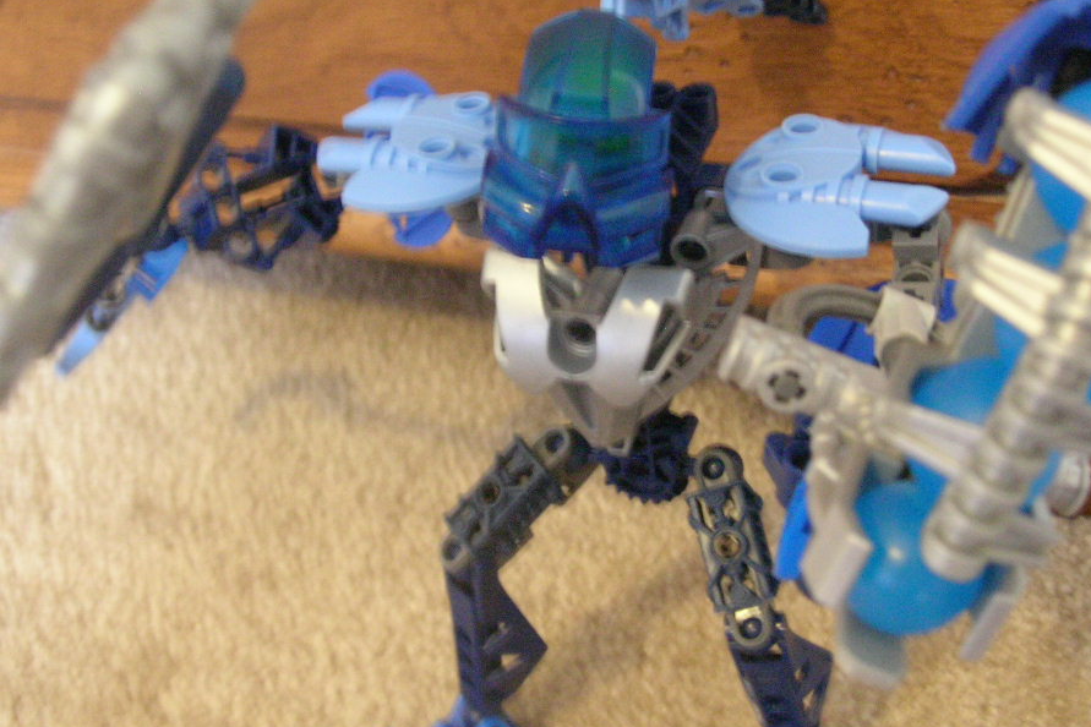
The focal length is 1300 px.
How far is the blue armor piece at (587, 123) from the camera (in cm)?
21.7
